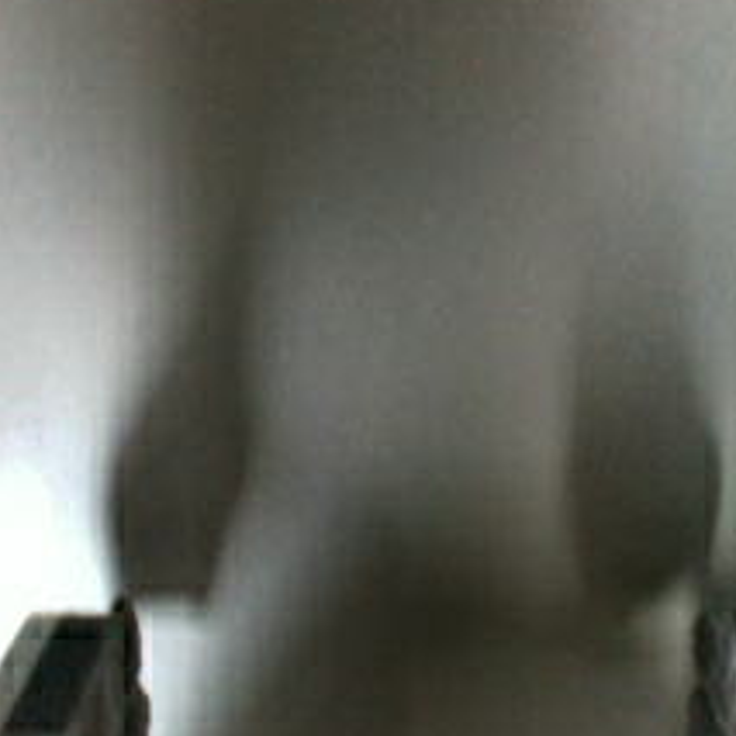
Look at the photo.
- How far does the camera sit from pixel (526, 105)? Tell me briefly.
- Its depth is about 7.6 cm.
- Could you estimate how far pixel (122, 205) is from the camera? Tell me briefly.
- Maybe 7.8 cm.
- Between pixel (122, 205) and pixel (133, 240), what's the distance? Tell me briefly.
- About 0.3 cm, straight-line.
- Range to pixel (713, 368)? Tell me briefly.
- About 8.4 cm from the camera.
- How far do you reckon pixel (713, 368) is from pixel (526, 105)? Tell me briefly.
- I get 3.9 cm.
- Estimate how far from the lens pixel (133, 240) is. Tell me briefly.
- It's 7.9 cm away.
